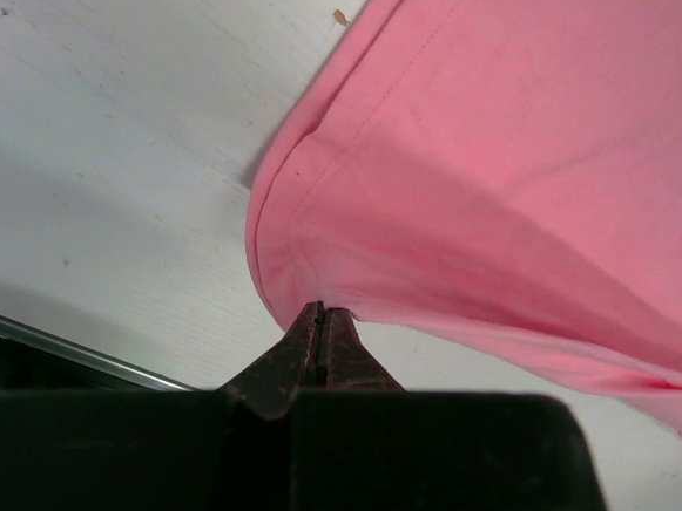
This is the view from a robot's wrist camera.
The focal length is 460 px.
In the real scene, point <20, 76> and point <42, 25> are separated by 0.9 inches, point to point.
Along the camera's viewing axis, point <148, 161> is 7.8 inches out.
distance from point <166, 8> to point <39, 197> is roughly 3.9 inches
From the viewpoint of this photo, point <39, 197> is 7.8 inches away.
